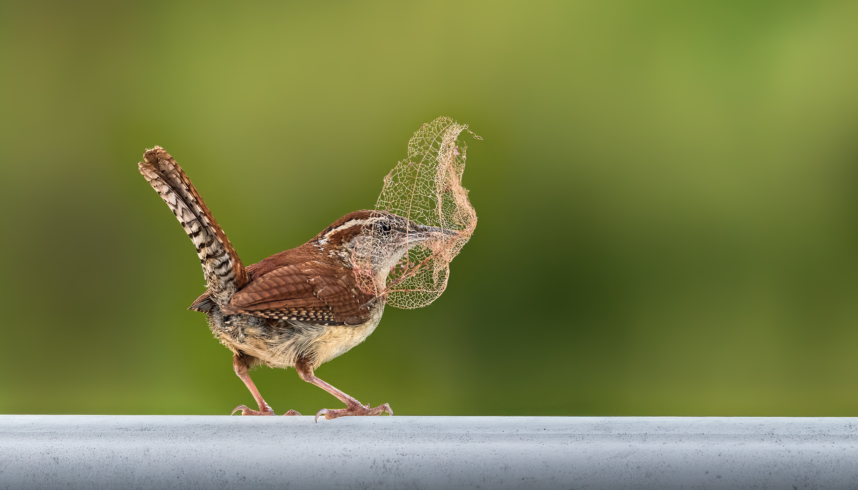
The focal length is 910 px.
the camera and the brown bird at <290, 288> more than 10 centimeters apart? Yes
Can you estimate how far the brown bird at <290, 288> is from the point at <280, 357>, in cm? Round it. 2 centimeters
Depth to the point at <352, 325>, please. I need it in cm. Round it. 28 centimeters
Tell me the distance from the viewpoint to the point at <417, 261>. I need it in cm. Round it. 28 centimeters
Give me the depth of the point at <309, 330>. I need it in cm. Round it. 27 centimeters
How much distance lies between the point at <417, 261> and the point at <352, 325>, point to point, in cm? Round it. 3 centimeters
